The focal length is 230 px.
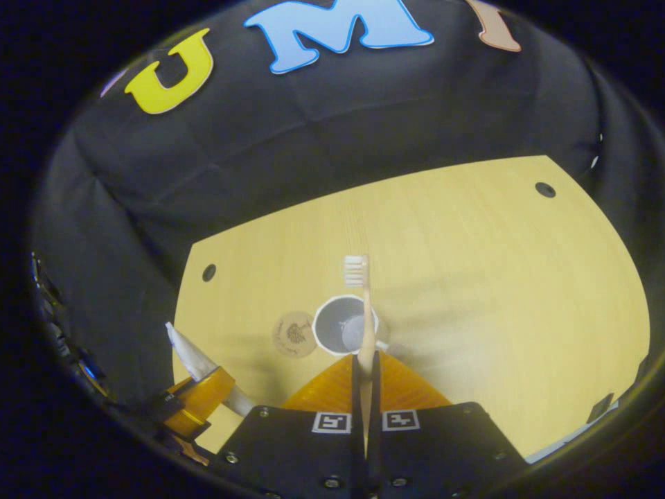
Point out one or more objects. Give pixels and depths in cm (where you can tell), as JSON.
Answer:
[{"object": "cup", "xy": [339, 326], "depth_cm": 30.0}, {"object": "coaster", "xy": [293, 334], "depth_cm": 34.2}, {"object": "toothpaste", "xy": [193, 360]}, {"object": "toothbrush", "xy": [368, 324]}]

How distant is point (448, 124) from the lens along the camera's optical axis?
17.75 inches

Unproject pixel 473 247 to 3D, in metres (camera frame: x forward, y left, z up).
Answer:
(0.340, -0.241, 0.011)

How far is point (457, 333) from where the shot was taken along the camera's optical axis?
0.261 meters

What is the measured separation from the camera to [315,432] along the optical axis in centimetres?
5.6

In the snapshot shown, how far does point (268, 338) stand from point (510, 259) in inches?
17.36

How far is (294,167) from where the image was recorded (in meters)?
0.597

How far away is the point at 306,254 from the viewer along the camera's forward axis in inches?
17.64

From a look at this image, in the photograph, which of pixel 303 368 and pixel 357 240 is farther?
pixel 357 240

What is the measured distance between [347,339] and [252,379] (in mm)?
196

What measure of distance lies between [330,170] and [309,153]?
0.084 meters

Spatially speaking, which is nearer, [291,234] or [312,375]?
[312,375]

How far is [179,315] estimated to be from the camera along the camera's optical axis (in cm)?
45.3

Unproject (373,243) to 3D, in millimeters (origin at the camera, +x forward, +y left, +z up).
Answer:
(415, -74, 13)

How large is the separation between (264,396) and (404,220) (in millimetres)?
446

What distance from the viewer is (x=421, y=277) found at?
342 millimetres

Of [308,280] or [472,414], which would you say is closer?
[472,414]

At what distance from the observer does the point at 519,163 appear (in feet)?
1.388
